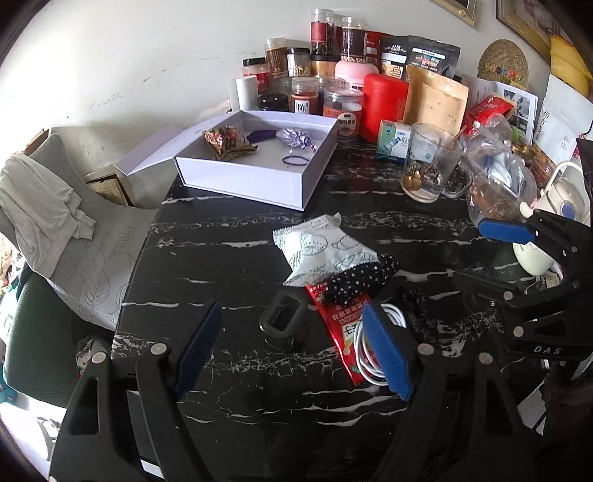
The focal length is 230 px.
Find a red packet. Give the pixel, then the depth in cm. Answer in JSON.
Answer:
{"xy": [343, 326], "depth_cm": 20.7}

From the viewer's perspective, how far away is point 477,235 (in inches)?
11.38

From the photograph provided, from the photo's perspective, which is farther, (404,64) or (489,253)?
(404,64)

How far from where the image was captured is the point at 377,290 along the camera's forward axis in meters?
0.239

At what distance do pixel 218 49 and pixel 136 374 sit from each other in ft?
2.420

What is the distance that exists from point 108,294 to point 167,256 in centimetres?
51.4

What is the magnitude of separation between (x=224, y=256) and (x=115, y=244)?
69.0 centimetres

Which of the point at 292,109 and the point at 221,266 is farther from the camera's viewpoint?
the point at 292,109

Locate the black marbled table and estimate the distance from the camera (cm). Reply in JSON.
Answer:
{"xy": [230, 260], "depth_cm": 27.5}

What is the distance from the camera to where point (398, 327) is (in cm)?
8.8

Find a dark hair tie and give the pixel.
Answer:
(295, 160)

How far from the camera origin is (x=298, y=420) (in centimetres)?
15.8

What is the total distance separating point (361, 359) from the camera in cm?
18.0

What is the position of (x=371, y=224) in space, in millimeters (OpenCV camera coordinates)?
(111, -21, 308)

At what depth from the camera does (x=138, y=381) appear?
0.051 metres

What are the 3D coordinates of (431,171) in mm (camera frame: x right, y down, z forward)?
(207, -101, 285)

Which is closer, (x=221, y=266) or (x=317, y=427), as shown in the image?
(x=317, y=427)

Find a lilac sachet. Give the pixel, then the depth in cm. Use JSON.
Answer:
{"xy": [295, 138], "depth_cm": 41.2}

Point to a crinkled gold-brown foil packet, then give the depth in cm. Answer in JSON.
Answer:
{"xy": [228, 142], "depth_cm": 38.0}

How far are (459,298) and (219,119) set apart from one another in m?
0.561

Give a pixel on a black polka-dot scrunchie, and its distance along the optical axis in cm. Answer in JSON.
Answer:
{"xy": [361, 282], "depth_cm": 21.5}

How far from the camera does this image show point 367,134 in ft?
1.509

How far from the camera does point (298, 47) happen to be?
47.4 cm
